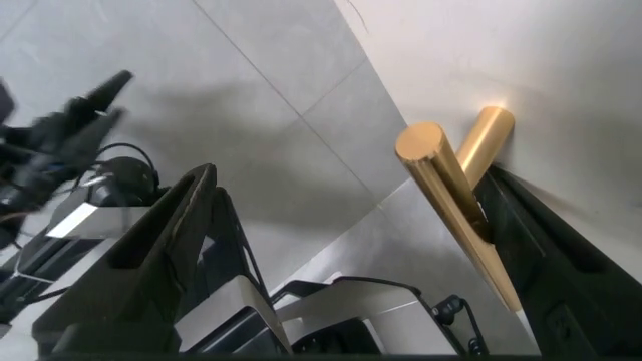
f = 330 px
Could you estimate how far the point at (334, 283) is from the camera?
A: 1601 millimeters
B: 785 millimeters
C: 385 millimeters
D: 3266 millimeters

B

From the camera's point of view, is the point at (325, 290) more than 490 millimeters away?
A: No
B: Yes

B

So how far is the point at (325, 290) from the point at (334, 283)?
A: 52 millimeters
B: 27 millimeters

B

